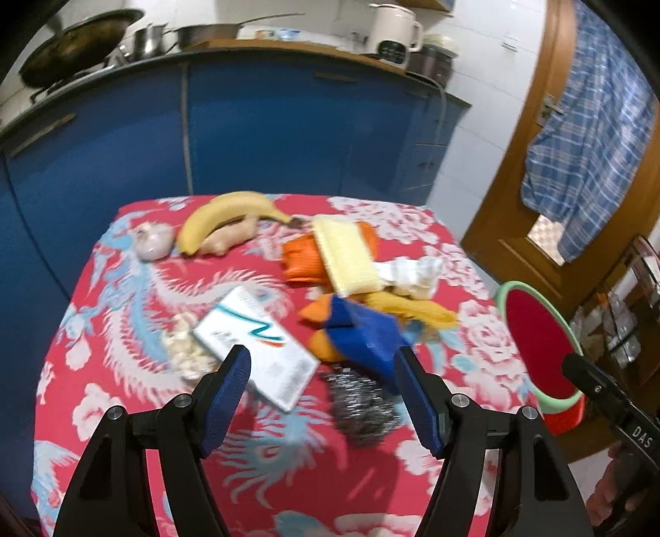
**Sweeping your eyes left to right across the picture, which one do you see second, the crumpled blue wrapper or the garlic bulb?**
The crumpled blue wrapper.

**For someone being photographed and looking back at this camera, is the garlic bulb on their left or right?**
Right.

**Which direction, as seen by the camera, would carry the steel wool scourer toward the banana rather than away from it: left or right?**
Left.

**If you slide a card upward over the picture from the bottom, which of the steel wool scourer or the pale sponge block @ <346, 260> disappears later?**
The pale sponge block.

**If a lamp at the camera lit two equally pale objects, which would get less light, the garlic bulb or the steel wool scourer?**
The garlic bulb.

**With pixel x growing to the right, is the x of the steel wool scourer minus the x of the banana negative or positive?**
Positive.

